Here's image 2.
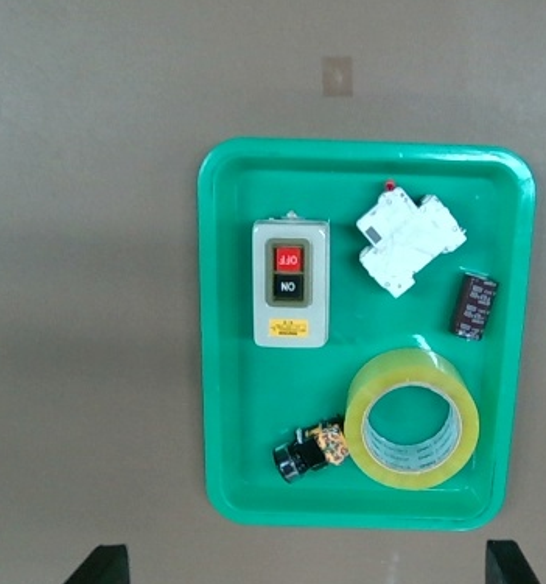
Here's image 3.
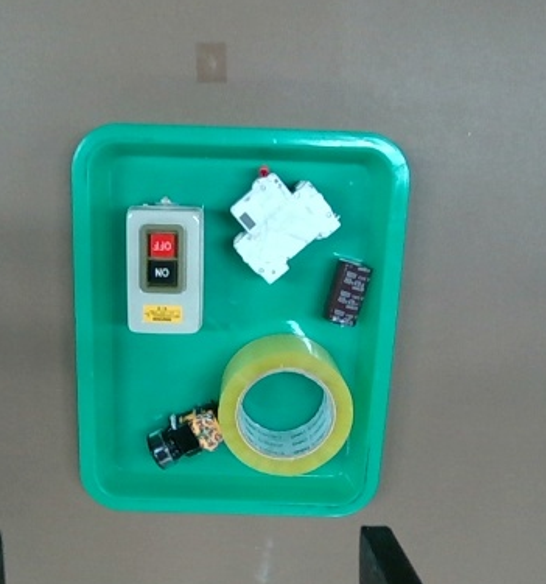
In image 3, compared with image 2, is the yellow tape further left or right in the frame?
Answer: left
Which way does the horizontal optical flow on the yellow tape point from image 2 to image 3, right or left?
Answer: left
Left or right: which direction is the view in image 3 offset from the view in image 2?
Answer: right
